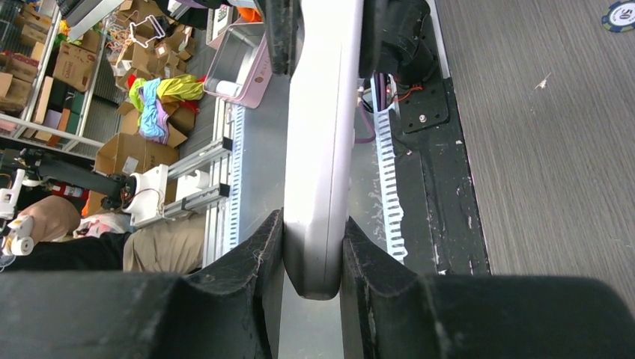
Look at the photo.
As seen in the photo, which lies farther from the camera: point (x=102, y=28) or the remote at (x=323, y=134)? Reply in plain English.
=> Point (x=102, y=28), by depth.
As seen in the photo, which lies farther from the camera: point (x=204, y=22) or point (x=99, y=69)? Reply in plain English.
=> Point (x=99, y=69), by depth.
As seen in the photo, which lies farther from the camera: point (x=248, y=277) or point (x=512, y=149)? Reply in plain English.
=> Point (x=512, y=149), by depth.
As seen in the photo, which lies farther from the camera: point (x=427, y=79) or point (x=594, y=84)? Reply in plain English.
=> Point (x=427, y=79), by depth.
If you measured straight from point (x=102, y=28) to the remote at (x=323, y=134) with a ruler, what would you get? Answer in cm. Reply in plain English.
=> Roughly 431.5 centimeters in a straight line.
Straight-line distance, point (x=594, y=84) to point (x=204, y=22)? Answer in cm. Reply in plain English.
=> ~130.2 centimeters
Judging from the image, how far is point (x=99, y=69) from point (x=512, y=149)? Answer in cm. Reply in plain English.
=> Around 405.1 centimeters, point to point.
